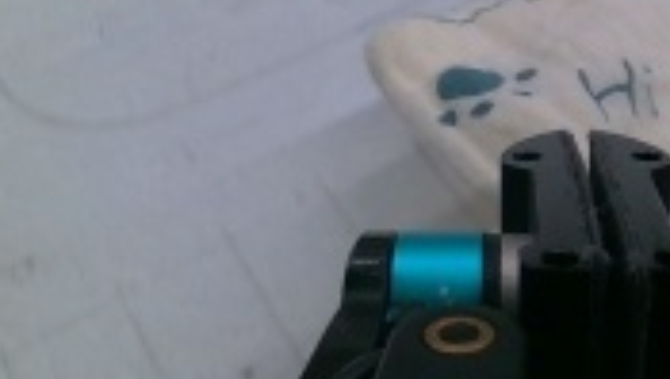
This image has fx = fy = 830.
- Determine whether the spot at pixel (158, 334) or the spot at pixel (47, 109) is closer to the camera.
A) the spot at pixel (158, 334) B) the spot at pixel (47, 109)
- A
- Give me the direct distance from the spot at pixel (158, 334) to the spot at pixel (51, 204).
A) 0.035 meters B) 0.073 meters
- A
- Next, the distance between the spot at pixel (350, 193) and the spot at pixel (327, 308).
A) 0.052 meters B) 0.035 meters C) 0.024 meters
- C
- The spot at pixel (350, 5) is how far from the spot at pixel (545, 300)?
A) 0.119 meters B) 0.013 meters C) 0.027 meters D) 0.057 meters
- A
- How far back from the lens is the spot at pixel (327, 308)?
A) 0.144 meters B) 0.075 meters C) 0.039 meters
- A
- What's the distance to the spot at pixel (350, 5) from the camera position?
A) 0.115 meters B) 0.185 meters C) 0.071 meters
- B
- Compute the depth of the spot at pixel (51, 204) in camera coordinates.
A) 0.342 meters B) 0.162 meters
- B
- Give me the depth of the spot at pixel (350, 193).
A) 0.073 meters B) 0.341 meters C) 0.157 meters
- C
